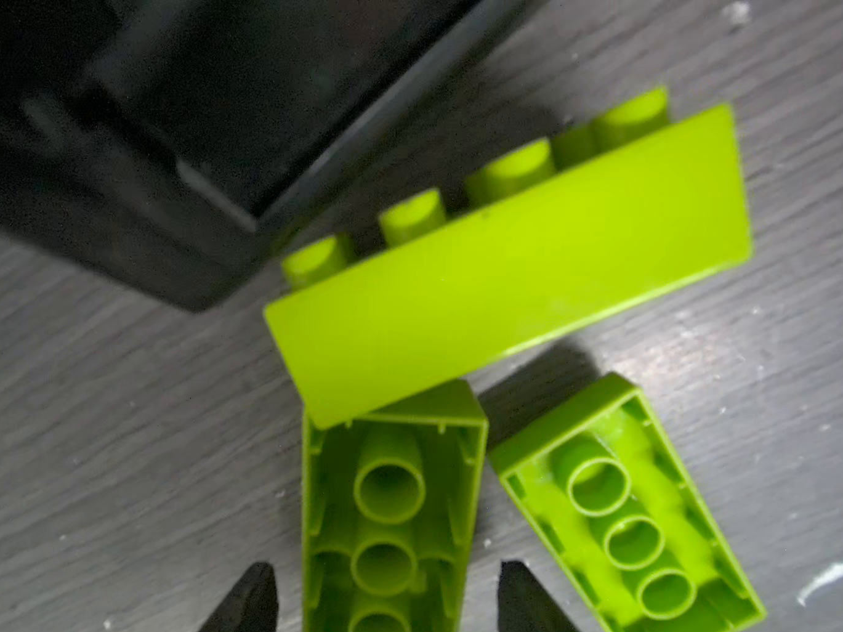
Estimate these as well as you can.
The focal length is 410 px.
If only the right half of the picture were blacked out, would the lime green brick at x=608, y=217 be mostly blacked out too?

yes

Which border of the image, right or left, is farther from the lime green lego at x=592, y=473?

left

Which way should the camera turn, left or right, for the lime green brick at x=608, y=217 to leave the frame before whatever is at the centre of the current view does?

left

